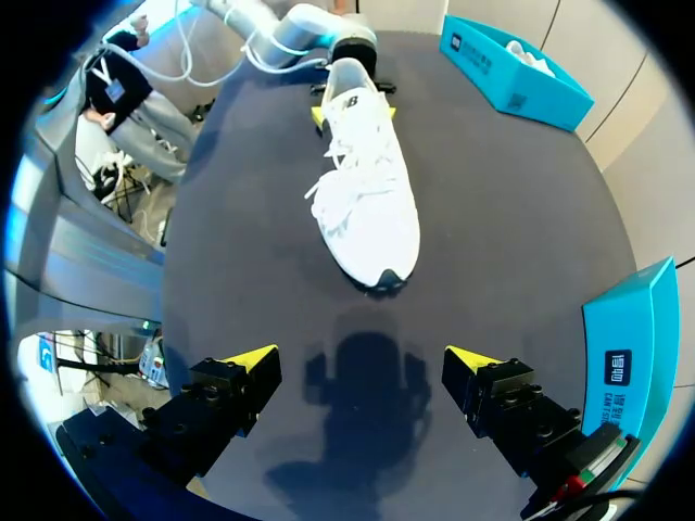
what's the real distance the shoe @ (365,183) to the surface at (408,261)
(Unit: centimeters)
Around 8.0 centimeters
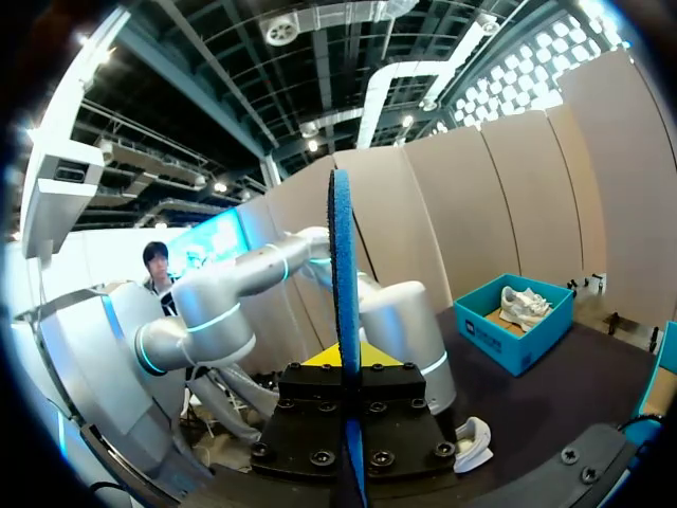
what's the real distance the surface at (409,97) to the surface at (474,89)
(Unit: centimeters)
Around 176.9 centimeters
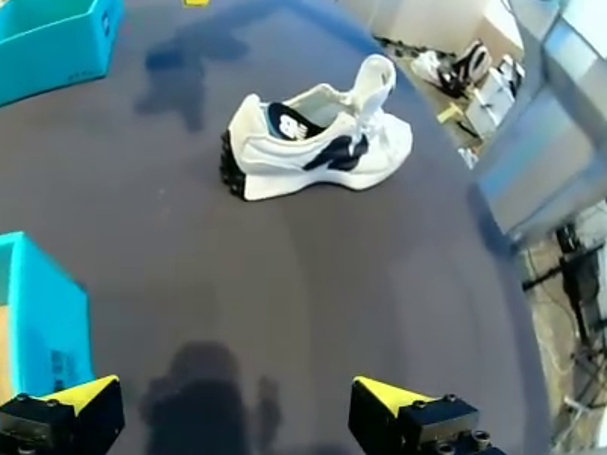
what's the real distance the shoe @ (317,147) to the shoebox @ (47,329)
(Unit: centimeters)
Around 32.3 centimeters
